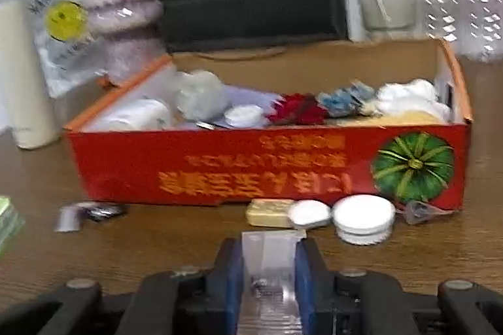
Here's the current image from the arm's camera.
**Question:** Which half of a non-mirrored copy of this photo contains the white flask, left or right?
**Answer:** Left.

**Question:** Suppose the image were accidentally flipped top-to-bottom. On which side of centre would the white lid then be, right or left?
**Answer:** Right.

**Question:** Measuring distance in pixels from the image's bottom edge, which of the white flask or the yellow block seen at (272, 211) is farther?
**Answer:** The white flask.

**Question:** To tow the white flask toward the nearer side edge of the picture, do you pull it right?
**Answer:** No.

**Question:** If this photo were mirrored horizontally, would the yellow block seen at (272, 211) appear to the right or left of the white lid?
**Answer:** Right.

